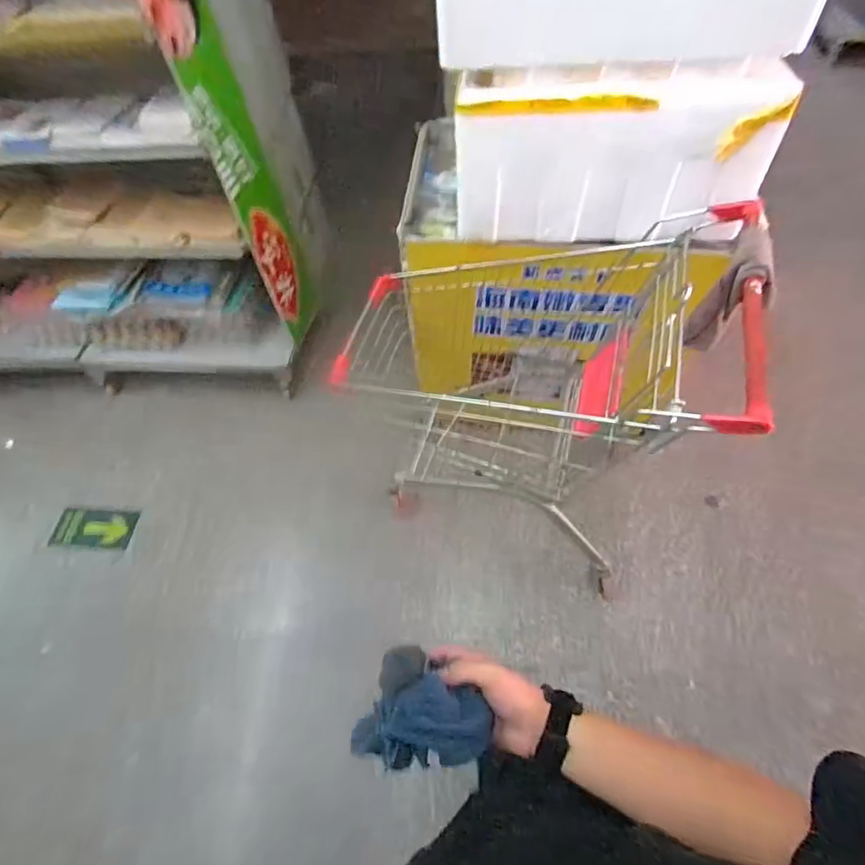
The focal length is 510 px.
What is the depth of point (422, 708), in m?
0.447
